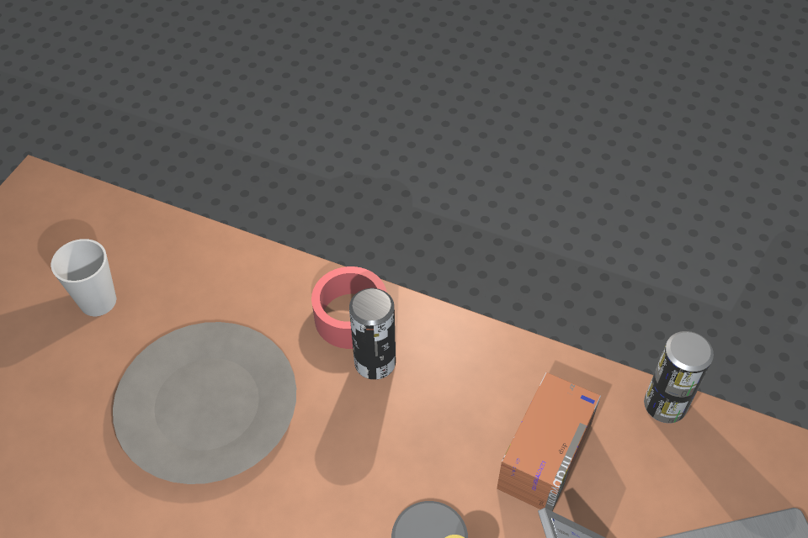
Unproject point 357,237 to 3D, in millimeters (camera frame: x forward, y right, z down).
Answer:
(2481, -122, -82)

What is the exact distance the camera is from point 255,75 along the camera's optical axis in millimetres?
2849

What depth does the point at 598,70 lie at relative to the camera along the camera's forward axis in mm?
2852

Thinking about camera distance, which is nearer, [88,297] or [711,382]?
[88,297]

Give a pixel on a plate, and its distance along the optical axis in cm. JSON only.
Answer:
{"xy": [204, 403], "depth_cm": 118.1}

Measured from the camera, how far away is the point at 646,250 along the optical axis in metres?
2.450

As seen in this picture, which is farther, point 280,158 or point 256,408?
point 280,158

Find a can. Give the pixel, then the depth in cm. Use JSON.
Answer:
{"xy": [373, 333], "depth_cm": 111.1}

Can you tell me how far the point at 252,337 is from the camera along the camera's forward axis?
122.6 cm

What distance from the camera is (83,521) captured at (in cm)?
109.6

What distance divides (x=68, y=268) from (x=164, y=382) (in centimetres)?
20.0

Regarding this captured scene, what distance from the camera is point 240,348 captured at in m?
1.220

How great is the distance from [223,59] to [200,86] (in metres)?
0.130

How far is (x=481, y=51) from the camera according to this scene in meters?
2.904

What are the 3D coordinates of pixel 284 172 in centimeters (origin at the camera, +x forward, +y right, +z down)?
(261.6, -33.0, -26.5)

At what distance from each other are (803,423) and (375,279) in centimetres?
135.8

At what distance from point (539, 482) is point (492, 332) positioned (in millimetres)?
250

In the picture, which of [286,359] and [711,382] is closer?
[286,359]

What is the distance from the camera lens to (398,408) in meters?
1.180
